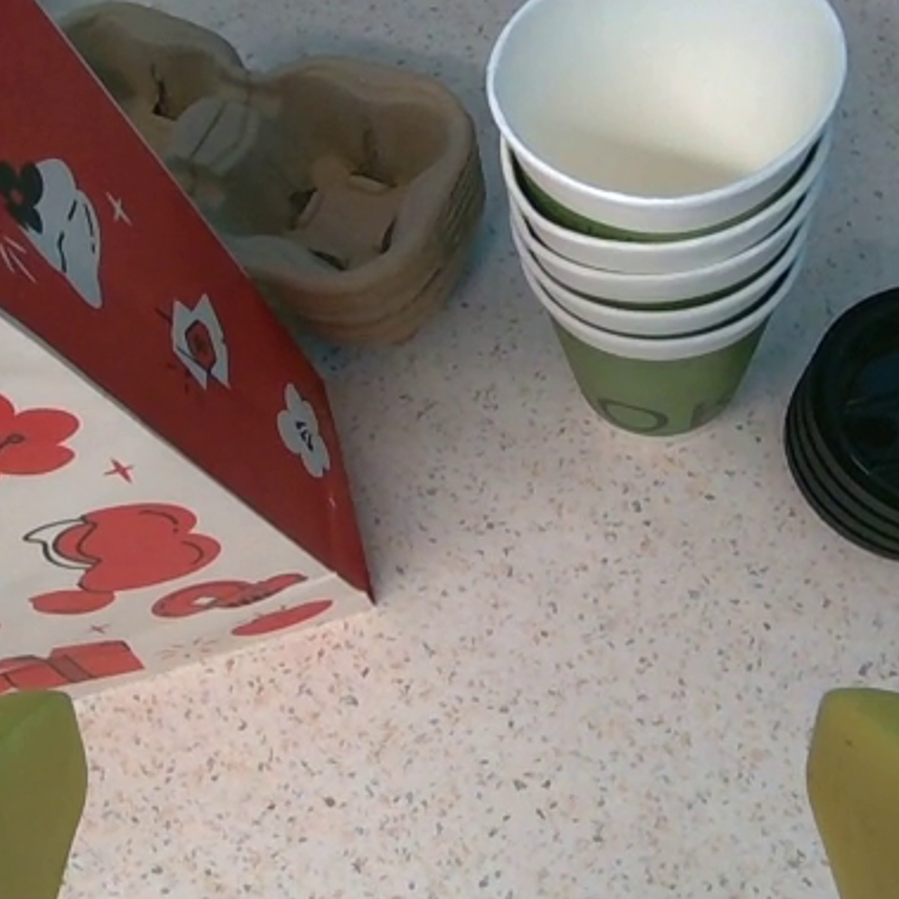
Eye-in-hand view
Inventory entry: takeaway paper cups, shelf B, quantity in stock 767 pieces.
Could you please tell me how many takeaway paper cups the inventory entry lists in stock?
The entry lists 767 pieces in stock.
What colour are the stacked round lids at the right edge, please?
Black.
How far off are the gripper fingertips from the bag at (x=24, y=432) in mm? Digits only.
141
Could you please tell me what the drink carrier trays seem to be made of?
They seem to be made of moulded paper pulp.
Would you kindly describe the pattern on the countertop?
Small multicoloured speckles on a pale surface.
